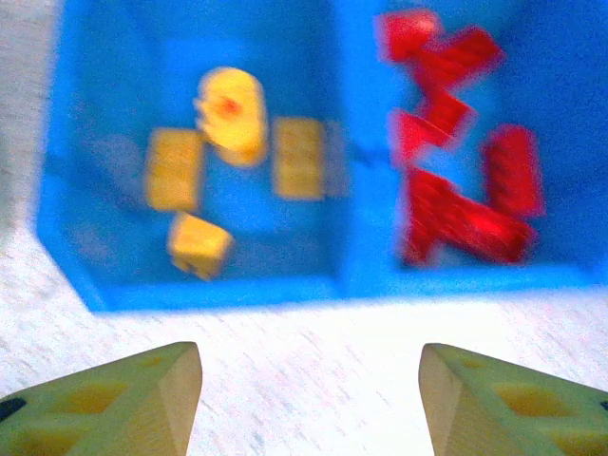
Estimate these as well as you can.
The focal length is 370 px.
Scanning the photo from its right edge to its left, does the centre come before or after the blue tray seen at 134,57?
before
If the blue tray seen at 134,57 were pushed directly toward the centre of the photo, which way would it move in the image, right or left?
right
